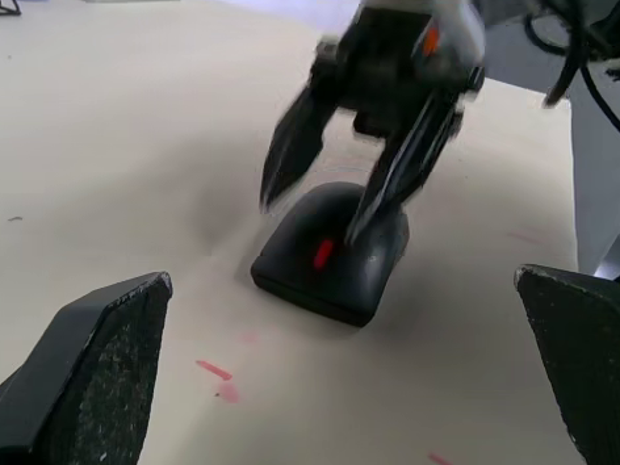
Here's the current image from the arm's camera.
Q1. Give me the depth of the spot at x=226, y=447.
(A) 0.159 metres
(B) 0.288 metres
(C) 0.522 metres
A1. A

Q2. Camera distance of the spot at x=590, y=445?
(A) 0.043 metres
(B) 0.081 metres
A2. B

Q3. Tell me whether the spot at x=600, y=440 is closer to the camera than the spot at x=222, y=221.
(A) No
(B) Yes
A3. B

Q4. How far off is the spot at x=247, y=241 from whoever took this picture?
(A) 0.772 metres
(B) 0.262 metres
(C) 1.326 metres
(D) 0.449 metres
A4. B

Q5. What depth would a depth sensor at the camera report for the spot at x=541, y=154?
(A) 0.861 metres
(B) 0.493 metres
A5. B

